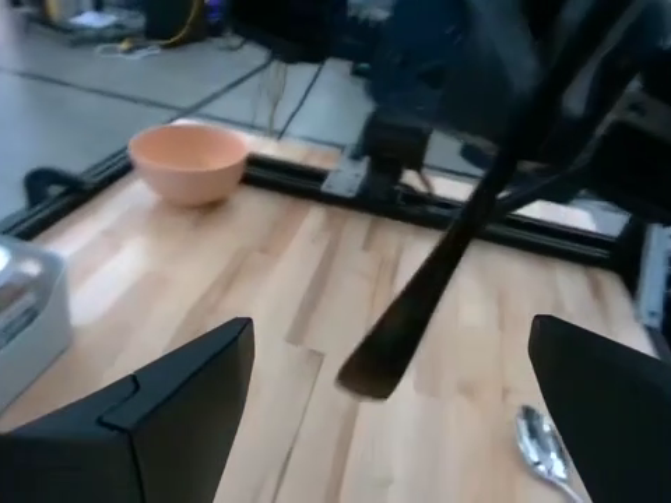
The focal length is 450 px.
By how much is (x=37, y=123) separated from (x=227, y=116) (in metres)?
1.15

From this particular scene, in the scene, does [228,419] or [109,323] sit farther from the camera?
[109,323]

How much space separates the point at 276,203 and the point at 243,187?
6.1 centimetres

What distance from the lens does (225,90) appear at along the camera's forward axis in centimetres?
373.8

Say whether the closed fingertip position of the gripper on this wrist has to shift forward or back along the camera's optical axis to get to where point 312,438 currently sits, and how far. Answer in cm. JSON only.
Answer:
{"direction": "forward", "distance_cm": 26.0}

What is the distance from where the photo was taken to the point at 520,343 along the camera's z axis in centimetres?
49.0

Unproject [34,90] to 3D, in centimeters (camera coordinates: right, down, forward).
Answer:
(-209.6, -112.5, 322.3)

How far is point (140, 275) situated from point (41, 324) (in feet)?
0.46

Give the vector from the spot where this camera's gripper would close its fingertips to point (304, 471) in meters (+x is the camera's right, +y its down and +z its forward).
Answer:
(-0.038, 0.149, 0.236)

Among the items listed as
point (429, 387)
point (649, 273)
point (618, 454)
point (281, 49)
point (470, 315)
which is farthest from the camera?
point (649, 273)

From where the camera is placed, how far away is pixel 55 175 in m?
0.58

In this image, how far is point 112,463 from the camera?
0.06 m

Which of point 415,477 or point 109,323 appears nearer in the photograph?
point 415,477

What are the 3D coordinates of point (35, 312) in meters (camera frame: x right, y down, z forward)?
(-0.239, 0.049, 0.367)

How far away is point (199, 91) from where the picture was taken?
3.60 m

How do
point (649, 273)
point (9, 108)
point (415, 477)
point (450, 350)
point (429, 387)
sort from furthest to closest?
point (9, 108)
point (649, 273)
point (450, 350)
point (429, 387)
point (415, 477)

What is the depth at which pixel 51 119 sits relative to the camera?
2.88 metres

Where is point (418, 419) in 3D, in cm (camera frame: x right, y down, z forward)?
(7.4, 14.9, 39.4)

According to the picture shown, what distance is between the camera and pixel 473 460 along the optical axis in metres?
0.37

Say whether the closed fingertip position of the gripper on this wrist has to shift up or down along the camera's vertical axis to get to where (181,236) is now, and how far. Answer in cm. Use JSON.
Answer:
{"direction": "up", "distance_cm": 3.8}

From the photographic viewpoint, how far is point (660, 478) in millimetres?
66

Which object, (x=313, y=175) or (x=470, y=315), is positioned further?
(x=313, y=175)

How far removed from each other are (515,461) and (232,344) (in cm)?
36.6

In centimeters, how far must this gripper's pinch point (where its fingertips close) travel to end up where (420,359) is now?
36.1

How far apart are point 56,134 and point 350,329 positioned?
9.561 ft

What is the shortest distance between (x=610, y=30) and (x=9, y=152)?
9.933 feet

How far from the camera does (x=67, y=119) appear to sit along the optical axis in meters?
2.91
